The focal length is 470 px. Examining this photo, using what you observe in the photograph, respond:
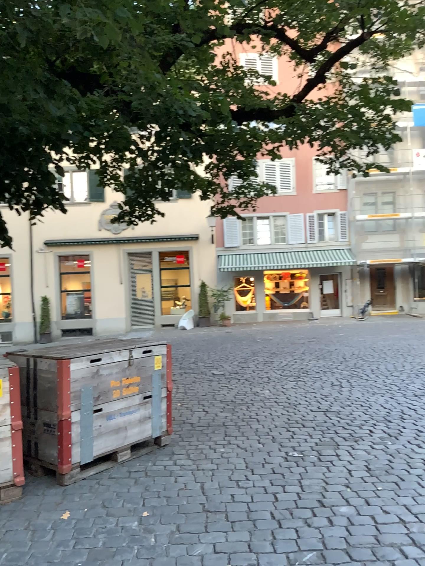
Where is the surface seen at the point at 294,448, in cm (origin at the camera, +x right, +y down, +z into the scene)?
(73, 151, 414)

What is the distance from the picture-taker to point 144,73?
4488 millimetres

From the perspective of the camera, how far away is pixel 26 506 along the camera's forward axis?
10.4ft

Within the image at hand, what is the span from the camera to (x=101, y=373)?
384cm

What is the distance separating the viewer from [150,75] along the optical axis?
14.8ft

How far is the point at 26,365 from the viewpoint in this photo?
371cm

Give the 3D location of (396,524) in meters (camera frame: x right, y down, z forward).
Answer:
(1.11, 1.49, 2.84)

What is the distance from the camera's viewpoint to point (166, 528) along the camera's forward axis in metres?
2.86

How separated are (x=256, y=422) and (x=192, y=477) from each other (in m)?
1.50

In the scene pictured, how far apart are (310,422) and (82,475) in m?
2.38

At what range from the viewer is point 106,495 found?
3295 mm

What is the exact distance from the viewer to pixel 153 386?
4.30m

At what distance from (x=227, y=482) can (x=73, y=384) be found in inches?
54.3

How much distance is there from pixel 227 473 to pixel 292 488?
1.77 ft

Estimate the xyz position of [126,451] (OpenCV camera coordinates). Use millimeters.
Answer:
(-738, 1507, 4086)

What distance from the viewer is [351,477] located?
3.50 metres
